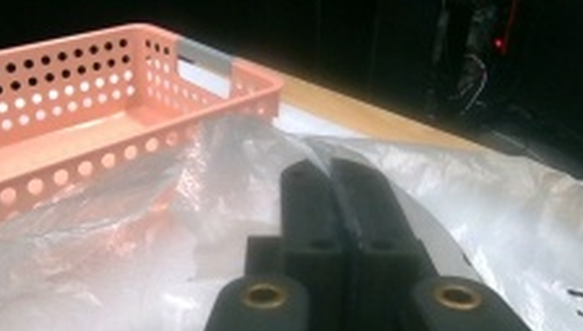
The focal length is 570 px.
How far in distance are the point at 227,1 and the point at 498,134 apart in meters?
1.036

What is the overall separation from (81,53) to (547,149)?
5.386 feet

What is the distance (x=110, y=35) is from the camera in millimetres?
521

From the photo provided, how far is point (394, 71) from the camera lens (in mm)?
1751

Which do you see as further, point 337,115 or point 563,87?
point 563,87

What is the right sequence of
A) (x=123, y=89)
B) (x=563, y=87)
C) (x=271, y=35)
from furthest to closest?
(x=563, y=87) > (x=271, y=35) > (x=123, y=89)

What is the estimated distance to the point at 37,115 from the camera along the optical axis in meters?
0.498

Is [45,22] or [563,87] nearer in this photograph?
[45,22]

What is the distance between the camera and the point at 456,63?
74.53 inches

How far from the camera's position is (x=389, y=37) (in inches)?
66.93

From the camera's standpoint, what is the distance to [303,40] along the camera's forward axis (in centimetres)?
157.7

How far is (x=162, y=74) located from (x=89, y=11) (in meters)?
0.698

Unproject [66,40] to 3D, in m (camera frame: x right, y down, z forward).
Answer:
(-0.198, -0.109, 0.497)

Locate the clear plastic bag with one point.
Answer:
(566,269)

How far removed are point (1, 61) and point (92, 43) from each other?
8.1 centimetres

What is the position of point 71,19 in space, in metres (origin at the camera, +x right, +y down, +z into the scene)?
(-0.426, -0.282, 1.099)

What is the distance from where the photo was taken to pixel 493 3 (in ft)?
6.173

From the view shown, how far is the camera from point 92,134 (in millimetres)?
512
